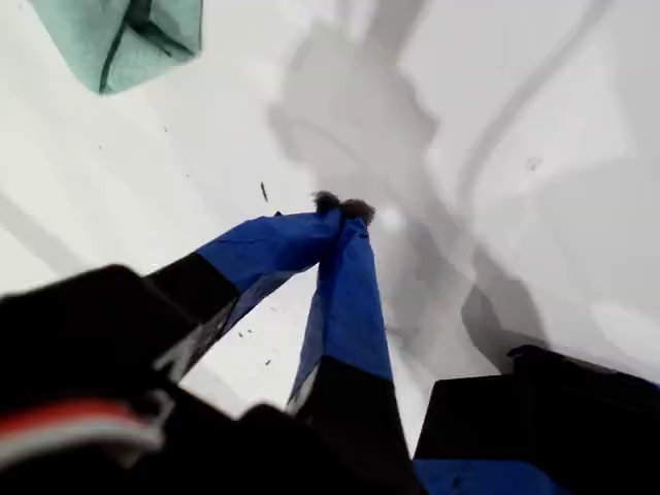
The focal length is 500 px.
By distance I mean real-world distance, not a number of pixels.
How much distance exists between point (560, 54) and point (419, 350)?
14.9 centimetres

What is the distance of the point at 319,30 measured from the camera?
0.215 meters

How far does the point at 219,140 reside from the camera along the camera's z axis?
9.93 inches

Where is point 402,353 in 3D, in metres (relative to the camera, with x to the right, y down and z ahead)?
(0.040, 0.055, 0.264)

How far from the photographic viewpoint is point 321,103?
0.228 m

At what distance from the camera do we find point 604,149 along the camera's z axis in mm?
187

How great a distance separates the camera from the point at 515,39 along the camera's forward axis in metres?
0.185

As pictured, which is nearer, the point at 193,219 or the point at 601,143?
the point at 601,143

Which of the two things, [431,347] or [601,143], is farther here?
[431,347]

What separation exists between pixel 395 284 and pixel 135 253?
0.527 feet

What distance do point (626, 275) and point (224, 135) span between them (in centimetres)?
18.9

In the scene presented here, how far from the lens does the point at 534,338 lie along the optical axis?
0.232m

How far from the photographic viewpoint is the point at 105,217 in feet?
1.012

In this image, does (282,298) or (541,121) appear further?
(282,298)

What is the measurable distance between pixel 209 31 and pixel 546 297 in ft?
0.626

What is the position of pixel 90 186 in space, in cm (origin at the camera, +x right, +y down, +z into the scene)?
(-14.0, -3.7, 30.3)

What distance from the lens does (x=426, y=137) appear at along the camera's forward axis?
21.6cm

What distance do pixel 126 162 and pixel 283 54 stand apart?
0.114 meters

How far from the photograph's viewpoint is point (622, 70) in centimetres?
17.4

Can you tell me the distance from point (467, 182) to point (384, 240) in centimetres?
4.9

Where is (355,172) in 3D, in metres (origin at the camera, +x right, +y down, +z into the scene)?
(0.014, -0.035, 0.234)
